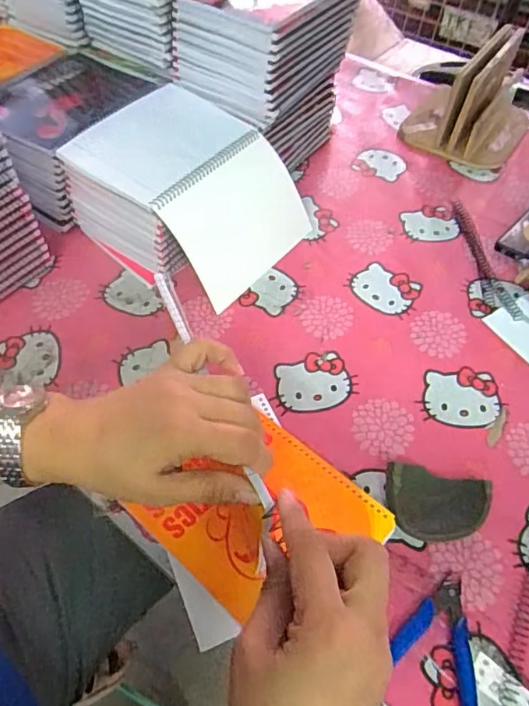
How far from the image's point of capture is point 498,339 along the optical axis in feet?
2.012

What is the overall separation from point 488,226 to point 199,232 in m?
0.398

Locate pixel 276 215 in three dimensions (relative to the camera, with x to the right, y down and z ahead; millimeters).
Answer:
(14, -177, 664)

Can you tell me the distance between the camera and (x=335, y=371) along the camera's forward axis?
57.7cm

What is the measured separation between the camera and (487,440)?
1.761 ft

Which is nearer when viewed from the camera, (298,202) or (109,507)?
(109,507)

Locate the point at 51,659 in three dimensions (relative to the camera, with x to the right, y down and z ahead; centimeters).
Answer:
(-17.2, 24.6, 41.5)

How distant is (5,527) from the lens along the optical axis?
0.481 m

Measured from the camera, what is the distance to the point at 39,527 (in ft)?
1.583

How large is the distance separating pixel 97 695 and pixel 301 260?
29.29 inches

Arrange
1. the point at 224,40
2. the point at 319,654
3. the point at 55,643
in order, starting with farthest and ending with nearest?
the point at 224,40
the point at 55,643
the point at 319,654

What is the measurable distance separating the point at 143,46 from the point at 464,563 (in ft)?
2.348

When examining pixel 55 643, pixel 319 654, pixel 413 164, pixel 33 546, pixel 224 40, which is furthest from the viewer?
pixel 413 164

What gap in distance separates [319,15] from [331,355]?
40.5 centimetres

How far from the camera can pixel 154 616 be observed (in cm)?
104.1

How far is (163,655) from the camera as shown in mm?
1011

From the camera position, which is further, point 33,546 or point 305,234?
point 305,234

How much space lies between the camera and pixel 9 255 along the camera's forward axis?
0.589 metres

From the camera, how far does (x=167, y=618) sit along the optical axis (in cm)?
105.4

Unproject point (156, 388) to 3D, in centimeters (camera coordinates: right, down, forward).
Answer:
(-6.4, 2.0, 30.1)

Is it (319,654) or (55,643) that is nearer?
(319,654)

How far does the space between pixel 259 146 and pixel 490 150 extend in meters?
0.394

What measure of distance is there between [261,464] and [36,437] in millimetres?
134
